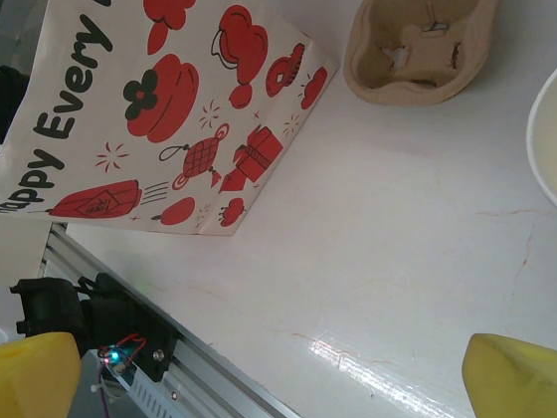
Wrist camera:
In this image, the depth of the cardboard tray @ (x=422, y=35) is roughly 32.5 centimeters.
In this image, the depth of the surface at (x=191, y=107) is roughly 28.6 centimeters.
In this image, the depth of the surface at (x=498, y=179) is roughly 28.4 centimeters.
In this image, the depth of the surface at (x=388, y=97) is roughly 29.1 centimeters.
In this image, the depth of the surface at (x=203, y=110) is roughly 29.7 centimeters.
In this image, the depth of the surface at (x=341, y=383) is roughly 33.2 centimeters.
